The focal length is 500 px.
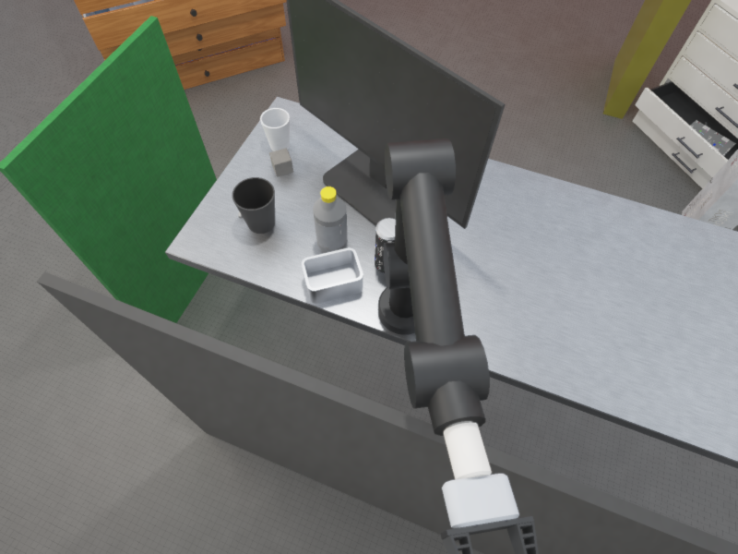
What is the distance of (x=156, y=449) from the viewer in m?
1.676

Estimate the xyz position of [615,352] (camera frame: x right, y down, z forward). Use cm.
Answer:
(49.0, 14.9, 100.0)

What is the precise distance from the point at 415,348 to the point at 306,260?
483mm

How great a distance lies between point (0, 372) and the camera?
70.84 inches

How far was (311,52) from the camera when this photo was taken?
1043 mm

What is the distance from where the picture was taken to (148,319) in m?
0.778

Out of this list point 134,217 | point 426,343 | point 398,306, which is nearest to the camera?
point 426,343

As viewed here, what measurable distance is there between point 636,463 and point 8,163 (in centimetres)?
195.4

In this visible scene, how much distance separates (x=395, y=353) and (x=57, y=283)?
1.240 metres

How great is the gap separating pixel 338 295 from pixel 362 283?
0.183 ft

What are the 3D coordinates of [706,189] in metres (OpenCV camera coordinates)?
(1.366, -0.353, 2.040)

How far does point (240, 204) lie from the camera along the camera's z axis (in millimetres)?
1093

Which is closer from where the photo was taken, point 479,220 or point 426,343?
point 426,343

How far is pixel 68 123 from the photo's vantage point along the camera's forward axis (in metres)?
1.150

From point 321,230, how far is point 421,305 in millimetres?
457

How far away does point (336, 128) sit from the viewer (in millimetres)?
1163

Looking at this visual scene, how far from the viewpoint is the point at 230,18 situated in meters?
2.209

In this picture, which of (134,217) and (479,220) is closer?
(479,220)

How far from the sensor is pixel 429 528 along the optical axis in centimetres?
153.7

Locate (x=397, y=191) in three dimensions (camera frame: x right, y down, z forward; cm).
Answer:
(3.9, -11.9, 70.4)

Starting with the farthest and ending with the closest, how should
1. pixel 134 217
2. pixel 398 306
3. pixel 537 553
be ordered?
pixel 134 217 > pixel 398 306 > pixel 537 553

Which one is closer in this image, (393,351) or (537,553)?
(537,553)

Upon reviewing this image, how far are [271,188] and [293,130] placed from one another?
0.288 meters
